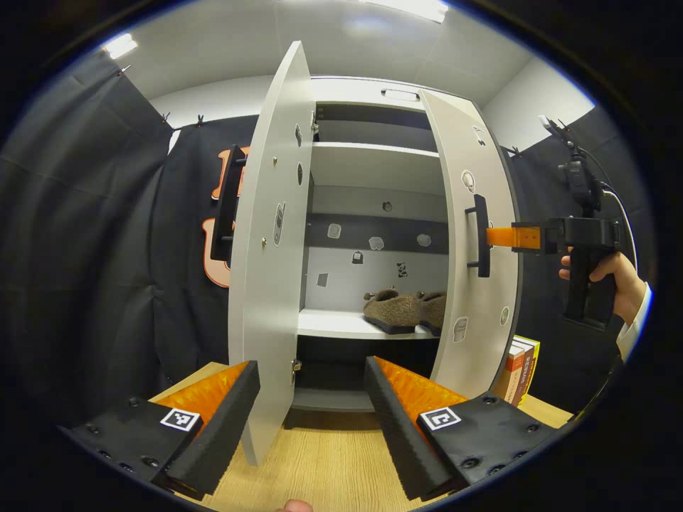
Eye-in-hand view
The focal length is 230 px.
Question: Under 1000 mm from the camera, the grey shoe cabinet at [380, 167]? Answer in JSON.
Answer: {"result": true}

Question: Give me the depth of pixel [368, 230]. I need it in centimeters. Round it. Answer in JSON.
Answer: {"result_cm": 70}

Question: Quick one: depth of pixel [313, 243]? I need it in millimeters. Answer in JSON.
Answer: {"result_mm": 686}

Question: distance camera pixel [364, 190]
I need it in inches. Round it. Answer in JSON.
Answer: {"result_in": 28}

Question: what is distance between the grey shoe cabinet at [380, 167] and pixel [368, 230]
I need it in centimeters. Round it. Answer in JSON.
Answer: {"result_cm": 22}

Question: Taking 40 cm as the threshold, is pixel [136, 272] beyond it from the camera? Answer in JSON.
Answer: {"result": true}

